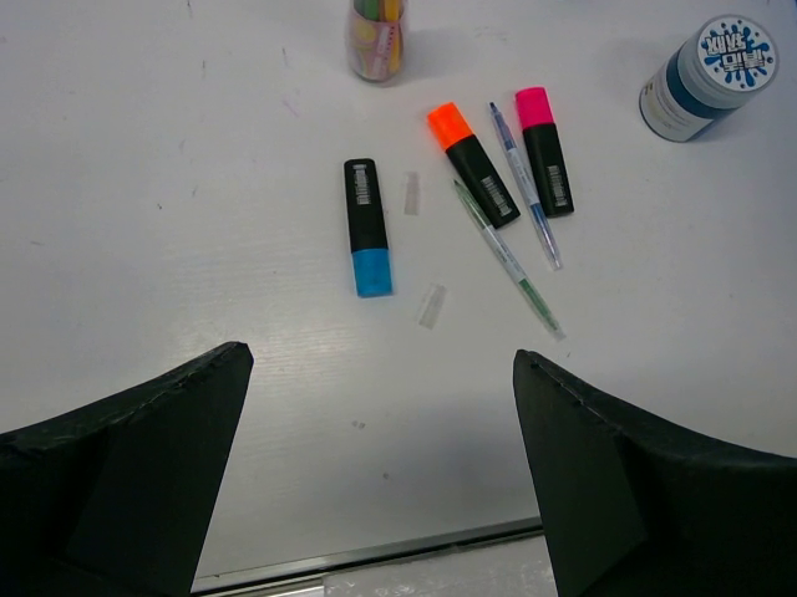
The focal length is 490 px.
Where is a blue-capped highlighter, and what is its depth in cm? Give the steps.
Location: (364, 199)
Endpoints: (357, 160), (376, 296)
Size in the image = sqrt((376 - 357)**2 + (296 - 160)**2) = 137 px
Physical size ~ 10.4 cm
Distance = focal length * physical size / size in the image = 490 * 10.4 / 137 = 37.2 cm
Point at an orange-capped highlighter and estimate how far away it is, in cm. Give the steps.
Location: (450, 127)
Endpoints: (438, 109), (508, 222)
Size in the image = sqrt((508 - 438)**2 + (222 - 109)**2) = 133 px
Physical size ~ 10.3 cm
Distance = focal length * physical size / size in the image = 490 * 10.3 / 133 = 37.9 cm
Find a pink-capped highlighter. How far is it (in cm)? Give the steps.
Location: (538, 124)
Endpoints: (529, 88), (560, 215)
Size in the image = sqrt((560 - 529)**2 + (215 - 88)**2) = 131 px
Physical size ~ 10.5 cm
Distance = focal length * physical size / size in the image = 490 * 10.5 / 131 = 39.3 cm
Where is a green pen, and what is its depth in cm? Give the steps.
Location: (496, 243)
Endpoints: (455, 182), (561, 339)
Size in the image = sqrt((561 - 455)**2 + (339 - 182)**2) = 189 px
Physical size ~ 14.5 cm
Distance = focal length * physical size / size in the image = 490 * 14.5 / 189 = 37.6 cm
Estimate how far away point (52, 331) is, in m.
0.34
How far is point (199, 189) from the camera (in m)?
0.36
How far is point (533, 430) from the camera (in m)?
0.13
